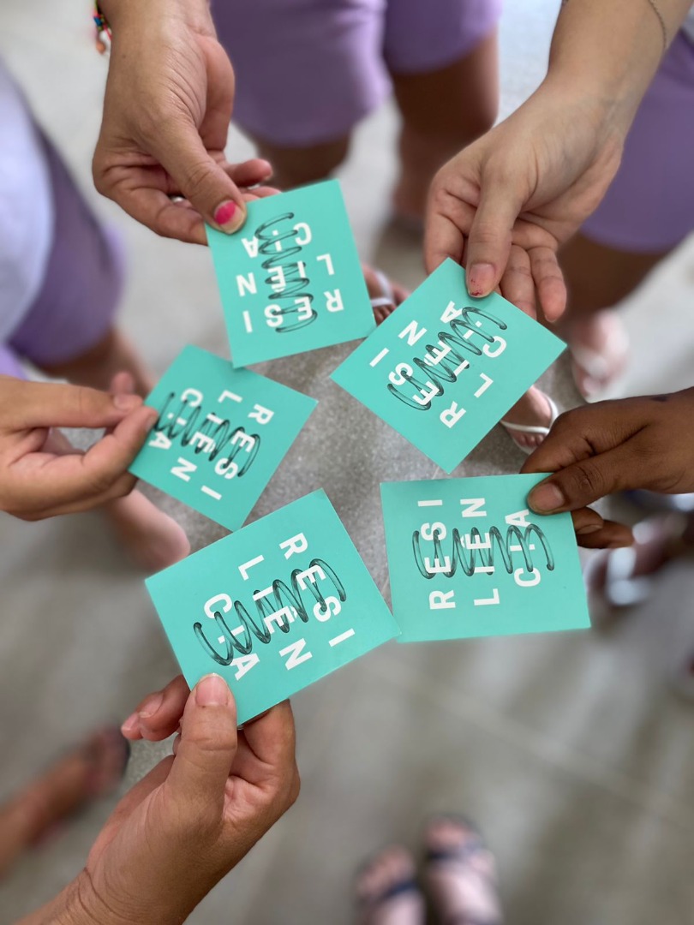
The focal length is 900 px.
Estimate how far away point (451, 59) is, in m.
0.558
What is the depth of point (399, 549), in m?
0.392
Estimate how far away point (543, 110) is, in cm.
42.7
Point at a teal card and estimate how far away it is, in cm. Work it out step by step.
Position in the image: (272, 605)
Endpoints: (169, 637), (370, 576)
Span in pixels = √((370 − 169)² + (637 − 576)²) = 210 px
Actual span ≈ 9.0 cm
Distance = focal length × actual span / span in pixels = 900 × 9.0 / 210 = 38.6 cm
